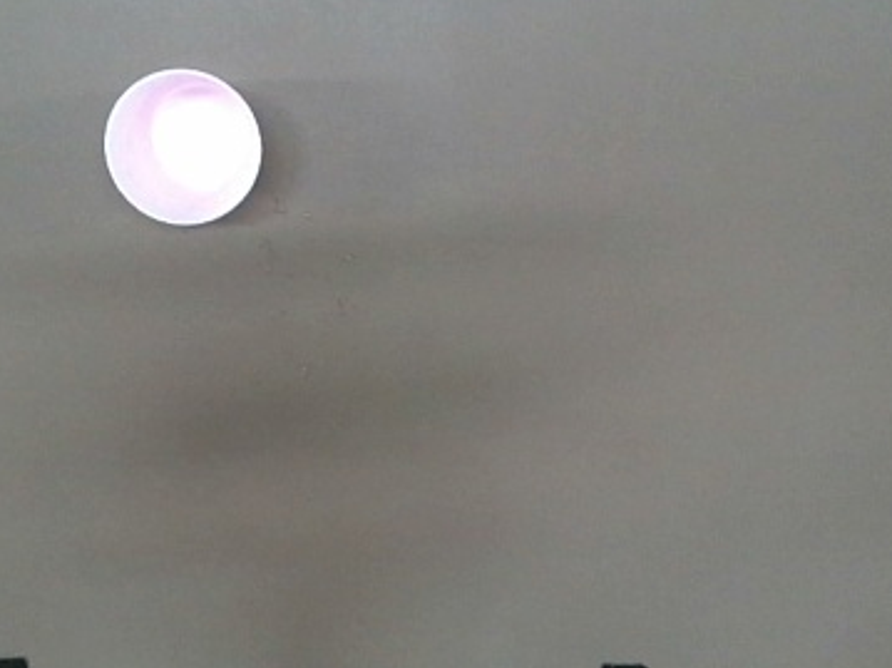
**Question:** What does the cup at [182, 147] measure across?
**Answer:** 8.0 centimeters

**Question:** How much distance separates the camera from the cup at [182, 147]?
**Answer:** 52.7 centimeters

